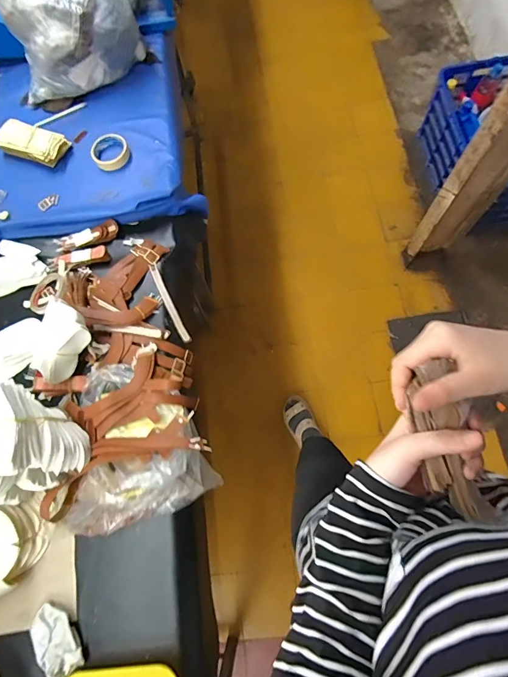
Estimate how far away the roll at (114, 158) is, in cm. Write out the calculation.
Edge pixels: (90, 153), (131, 153)
Physical size ≈ 10.2 cm
Apparent size = 131 − 90 = 41 px
Focal length ≈ 380 px
Distance from the camera = focal length × physical size ÷ apparent size = 380 × 10.2 ÷ 41 = 94.5 cm
